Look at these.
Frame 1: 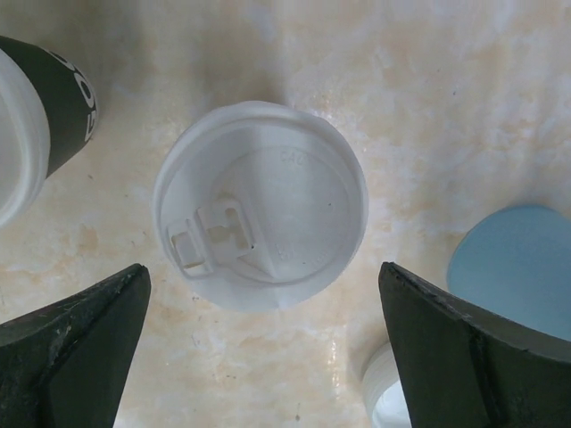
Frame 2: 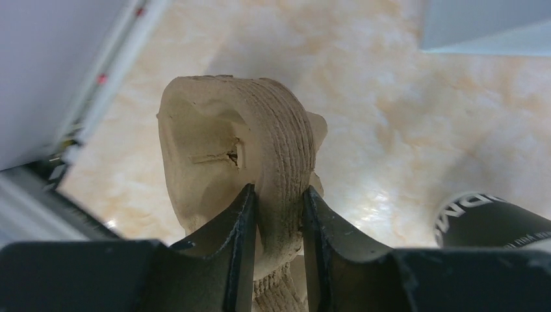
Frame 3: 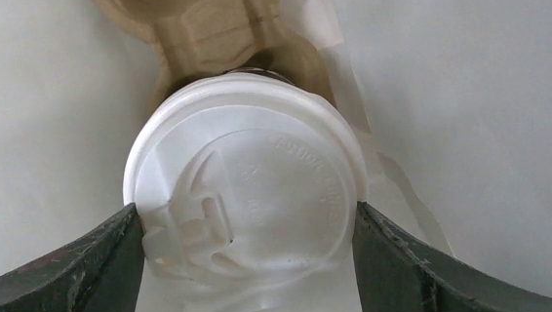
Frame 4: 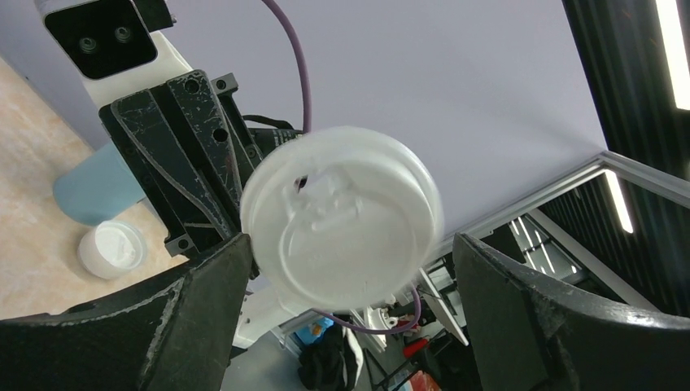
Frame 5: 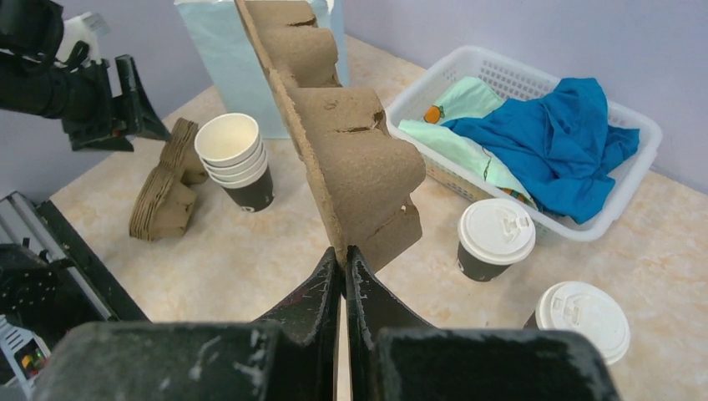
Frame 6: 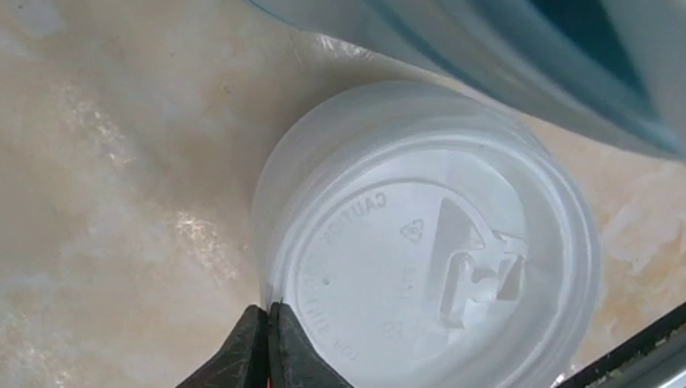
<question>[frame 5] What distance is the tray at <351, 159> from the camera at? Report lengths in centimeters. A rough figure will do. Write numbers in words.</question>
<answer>thirteen centimetres</answer>
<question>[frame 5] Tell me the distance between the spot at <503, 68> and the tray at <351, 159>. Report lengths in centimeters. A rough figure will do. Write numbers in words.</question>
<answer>sixty-one centimetres</answer>
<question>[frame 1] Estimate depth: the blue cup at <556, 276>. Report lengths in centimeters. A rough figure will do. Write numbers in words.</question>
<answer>twenty-three centimetres</answer>
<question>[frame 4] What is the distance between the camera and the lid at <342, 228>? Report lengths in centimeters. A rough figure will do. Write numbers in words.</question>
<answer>fifteen centimetres</answer>
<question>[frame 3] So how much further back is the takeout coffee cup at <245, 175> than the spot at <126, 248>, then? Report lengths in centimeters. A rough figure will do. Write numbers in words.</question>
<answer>two centimetres</answer>
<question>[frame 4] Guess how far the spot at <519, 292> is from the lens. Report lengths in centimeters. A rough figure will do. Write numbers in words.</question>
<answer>nine centimetres</answer>
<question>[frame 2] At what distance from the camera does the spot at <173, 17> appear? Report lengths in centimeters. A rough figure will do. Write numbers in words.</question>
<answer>twenty-three centimetres</answer>
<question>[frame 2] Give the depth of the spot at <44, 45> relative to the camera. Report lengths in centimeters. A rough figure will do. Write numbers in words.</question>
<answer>twenty-four centimetres</answer>
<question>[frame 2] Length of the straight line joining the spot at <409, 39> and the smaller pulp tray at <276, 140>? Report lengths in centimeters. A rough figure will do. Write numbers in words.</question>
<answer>seventeen centimetres</answer>
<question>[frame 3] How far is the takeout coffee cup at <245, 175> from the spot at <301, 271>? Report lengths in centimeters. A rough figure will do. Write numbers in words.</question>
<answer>four centimetres</answer>
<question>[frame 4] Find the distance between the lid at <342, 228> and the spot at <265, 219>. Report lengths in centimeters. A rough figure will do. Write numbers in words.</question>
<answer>three centimetres</answer>
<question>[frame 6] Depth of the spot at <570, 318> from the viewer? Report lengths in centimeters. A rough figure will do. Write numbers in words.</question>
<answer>eighteen centimetres</answer>
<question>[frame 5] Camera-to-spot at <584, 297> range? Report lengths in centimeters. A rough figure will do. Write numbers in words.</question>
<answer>thirty-nine centimetres</answer>
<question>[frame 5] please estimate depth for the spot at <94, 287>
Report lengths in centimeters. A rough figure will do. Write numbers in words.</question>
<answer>fifty-seven centimetres</answer>
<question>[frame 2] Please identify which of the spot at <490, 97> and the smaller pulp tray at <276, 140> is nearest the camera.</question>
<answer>the smaller pulp tray at <276, 140></answer>
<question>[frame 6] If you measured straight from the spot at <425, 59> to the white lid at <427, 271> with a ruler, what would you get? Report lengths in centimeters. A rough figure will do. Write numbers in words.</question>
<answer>seven centimetres</answer>
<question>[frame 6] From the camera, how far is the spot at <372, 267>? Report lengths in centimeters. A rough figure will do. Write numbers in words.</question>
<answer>seventeen centimetres</answer>
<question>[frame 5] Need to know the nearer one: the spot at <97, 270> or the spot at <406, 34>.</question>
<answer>the spot at <97, 270></answer>
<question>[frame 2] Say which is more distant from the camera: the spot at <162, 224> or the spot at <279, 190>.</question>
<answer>the spot at <162, 224></answer>
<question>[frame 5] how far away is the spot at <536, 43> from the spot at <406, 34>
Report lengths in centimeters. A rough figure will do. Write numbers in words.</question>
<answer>twenty-seven centimetres</answer>
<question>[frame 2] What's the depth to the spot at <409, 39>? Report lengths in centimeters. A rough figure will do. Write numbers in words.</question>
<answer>twenty-two centimetres</answer>
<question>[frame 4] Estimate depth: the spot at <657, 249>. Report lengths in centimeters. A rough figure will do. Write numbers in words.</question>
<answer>two hundred ninety-seven centimetres</answer>
